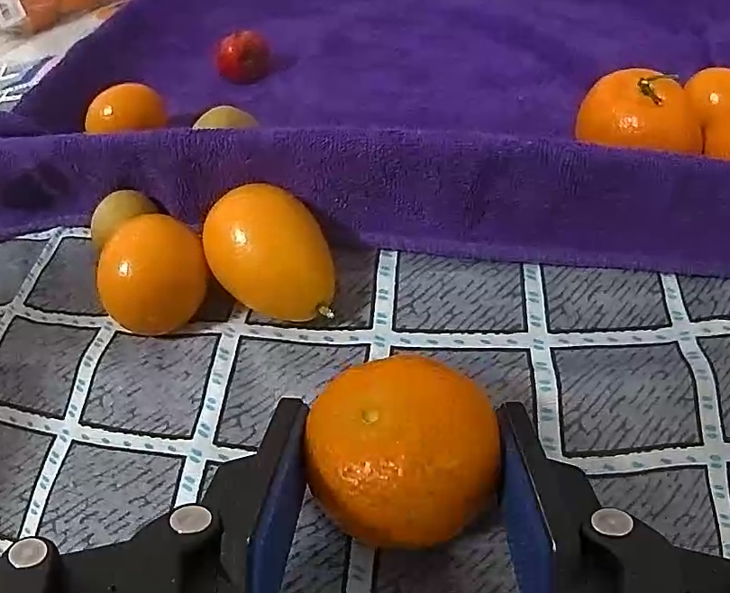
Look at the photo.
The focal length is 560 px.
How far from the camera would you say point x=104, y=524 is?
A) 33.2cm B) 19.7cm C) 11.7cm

C

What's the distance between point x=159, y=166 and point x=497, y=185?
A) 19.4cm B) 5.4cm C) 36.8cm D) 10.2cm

D

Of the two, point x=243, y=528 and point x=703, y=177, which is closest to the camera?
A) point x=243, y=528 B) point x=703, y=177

A

